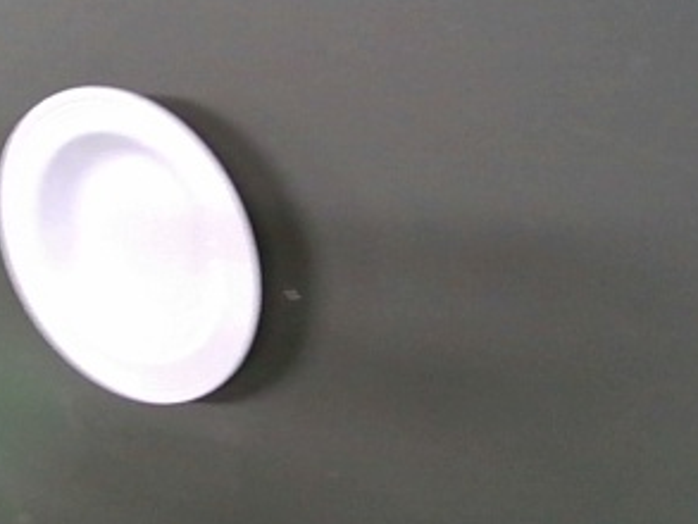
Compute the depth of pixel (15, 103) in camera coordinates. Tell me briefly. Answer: The z-distance from the camera to pixel (15, 103) is 0.652 metres.
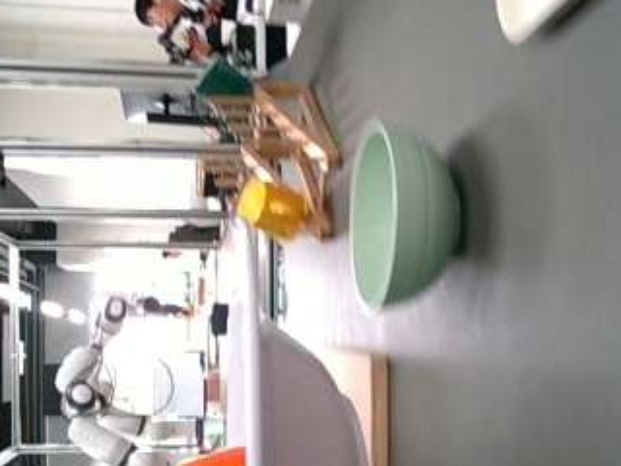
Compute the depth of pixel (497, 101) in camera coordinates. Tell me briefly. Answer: The z-distance from the camera to pixel (497, 101) is 0.470 metres.
